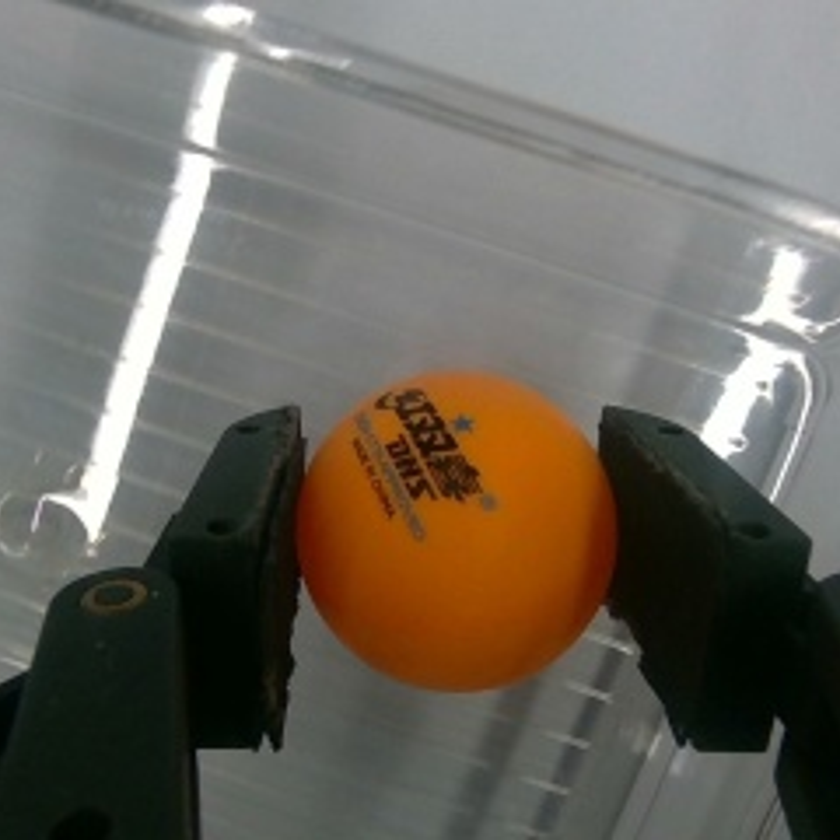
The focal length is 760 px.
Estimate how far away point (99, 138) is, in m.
0.14
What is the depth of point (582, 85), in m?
0.13
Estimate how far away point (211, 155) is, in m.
0.14
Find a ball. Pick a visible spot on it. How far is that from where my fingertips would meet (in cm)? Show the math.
Where the fingertips would meet: at (449, 470), depth: about 11.4 cm
Ball: at (456, 530), depth: about 7.9 cm
Ahead = object depth - fingertip depth = 7.9 - 11.4 = -3.5 cm
Right of the fingertips: about -0.2 cm
Down from the fingertips: about 0.4 cm
Distance = sqrt(ahead^2 + right^2 + down^2) = sqrt((-3.5)^2 + (-0.2)^2 + 0.4^2) = 3.5 cm
